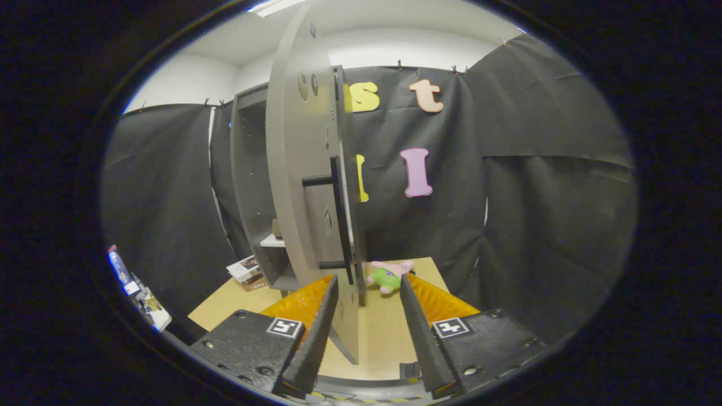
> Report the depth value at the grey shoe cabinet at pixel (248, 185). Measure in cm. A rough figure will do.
55cm
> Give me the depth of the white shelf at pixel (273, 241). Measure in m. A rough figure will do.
0.58m
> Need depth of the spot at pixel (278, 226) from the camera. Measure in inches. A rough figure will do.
22in
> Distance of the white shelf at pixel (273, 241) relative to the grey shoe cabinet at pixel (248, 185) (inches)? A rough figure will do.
10in
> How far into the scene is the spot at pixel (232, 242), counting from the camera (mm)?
1067mm
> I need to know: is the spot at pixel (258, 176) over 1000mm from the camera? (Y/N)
N
